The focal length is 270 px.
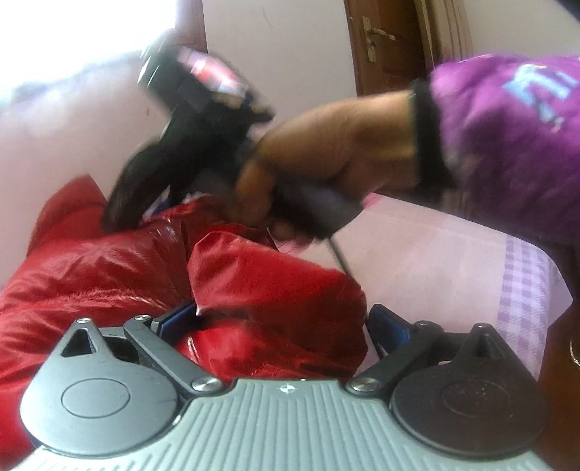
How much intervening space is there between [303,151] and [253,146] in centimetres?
3.4

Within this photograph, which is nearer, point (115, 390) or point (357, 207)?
point (115, 390)

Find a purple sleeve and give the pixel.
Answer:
(507, 145)

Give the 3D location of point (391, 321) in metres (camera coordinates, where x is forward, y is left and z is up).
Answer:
(0.106, -0.043, -0.032)

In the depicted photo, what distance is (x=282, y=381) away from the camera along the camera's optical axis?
0.208ft

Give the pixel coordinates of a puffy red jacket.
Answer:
[90, 274]

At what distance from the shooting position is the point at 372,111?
141mm

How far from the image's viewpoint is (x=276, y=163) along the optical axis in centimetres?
16.2

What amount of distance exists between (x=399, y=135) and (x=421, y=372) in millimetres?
126

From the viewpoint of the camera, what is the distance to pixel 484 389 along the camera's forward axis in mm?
48

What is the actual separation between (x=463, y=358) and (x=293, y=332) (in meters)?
0.07

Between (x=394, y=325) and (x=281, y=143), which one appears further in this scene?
(x=281, y=143)

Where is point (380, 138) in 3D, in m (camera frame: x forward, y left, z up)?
(0.144, -0.054, 0.062)

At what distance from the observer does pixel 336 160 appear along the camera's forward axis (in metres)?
0.16

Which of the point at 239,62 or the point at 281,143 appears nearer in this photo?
the point at 281,143

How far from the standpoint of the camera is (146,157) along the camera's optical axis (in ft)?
0.53

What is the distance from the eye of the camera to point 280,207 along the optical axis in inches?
6.97

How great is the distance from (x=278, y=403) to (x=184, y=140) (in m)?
0.16

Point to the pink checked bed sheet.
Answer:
[417,271]

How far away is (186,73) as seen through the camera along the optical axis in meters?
0.15

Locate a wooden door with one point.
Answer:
[384,44]
